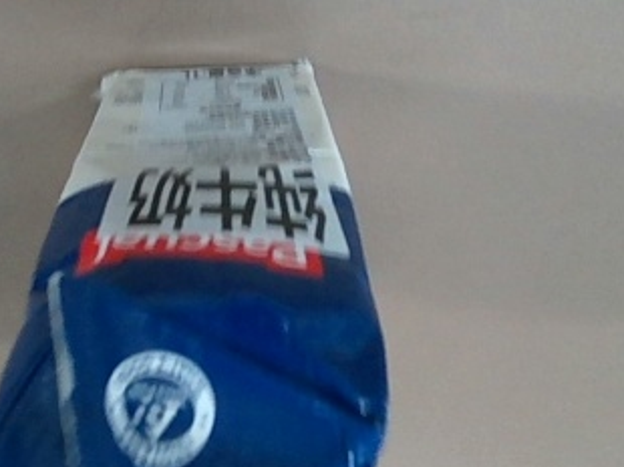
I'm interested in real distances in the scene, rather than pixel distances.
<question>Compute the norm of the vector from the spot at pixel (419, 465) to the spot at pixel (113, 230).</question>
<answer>approx. 25.7 centimeters</answer>
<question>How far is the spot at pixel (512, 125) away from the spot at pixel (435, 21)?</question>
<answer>approx. 4.9 centimeters</answer>
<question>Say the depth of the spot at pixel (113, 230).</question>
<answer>approx. 14.1 centimeters</answer>
